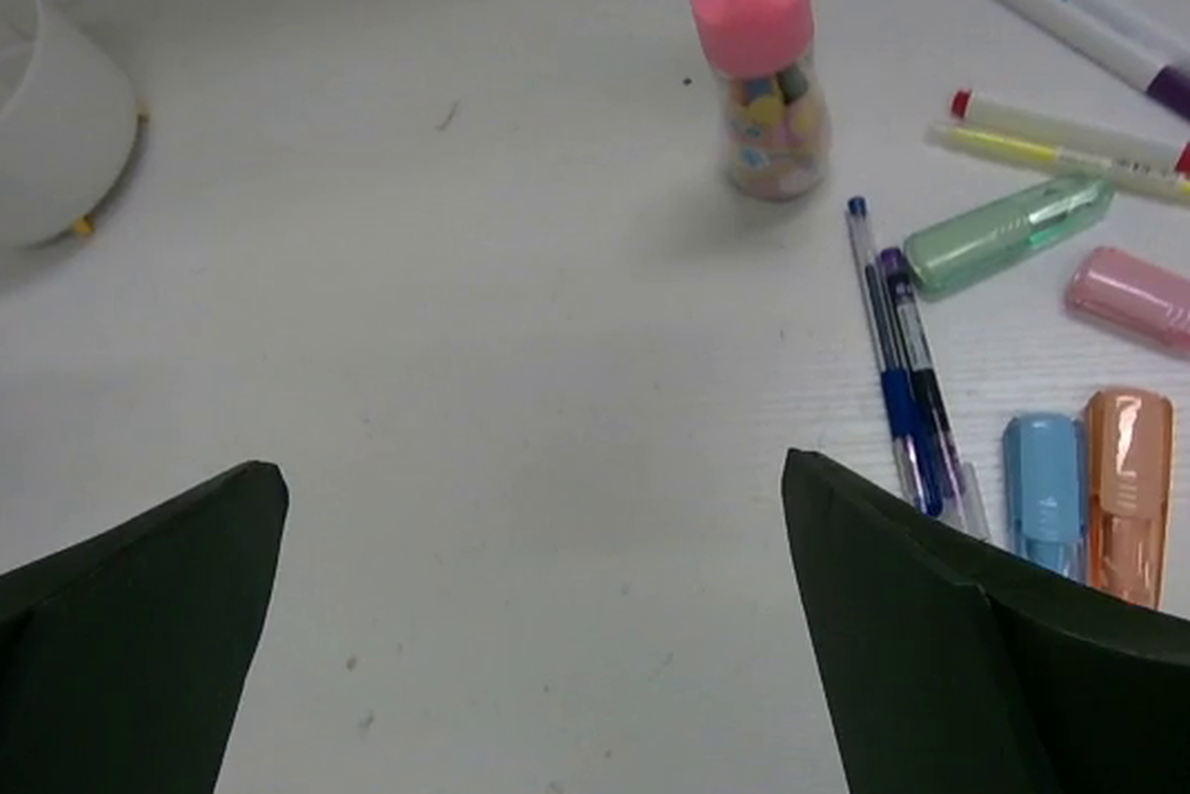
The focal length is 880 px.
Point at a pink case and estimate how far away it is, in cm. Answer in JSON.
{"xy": [1119, 288], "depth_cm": 33.8}
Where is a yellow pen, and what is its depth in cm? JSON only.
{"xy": [1144, 179], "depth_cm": 35.6}
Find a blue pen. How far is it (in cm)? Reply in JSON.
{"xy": [906, 428], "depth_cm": 35.0}
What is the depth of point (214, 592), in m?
0.120
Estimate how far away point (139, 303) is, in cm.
51.8
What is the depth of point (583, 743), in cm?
35.0
